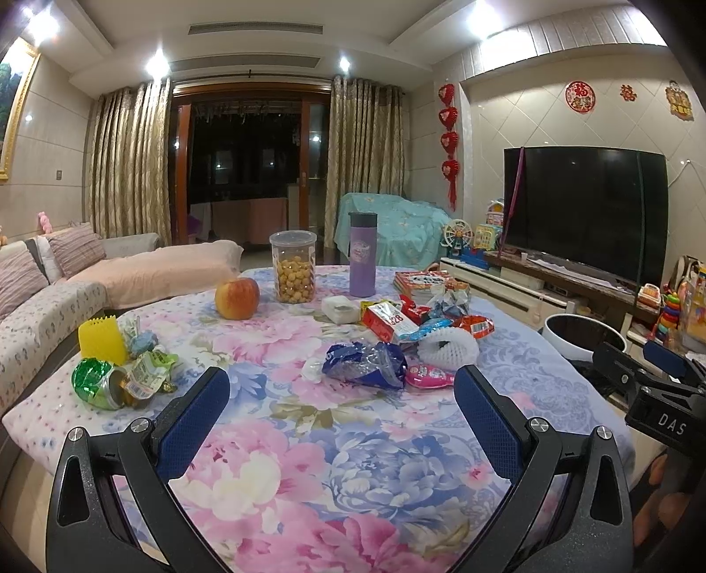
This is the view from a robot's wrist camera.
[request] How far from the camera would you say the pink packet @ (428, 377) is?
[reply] About 31.6 centimeters.
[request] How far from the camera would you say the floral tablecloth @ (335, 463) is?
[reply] About 21.1 centimeters.
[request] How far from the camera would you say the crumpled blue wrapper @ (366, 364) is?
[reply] About 31.1 centimeters.
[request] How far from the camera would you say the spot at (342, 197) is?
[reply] About 276.7 centimeters.
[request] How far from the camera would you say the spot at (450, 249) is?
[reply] About 209.5 centimeters.
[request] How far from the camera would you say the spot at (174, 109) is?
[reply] About 205.9 centimeters.
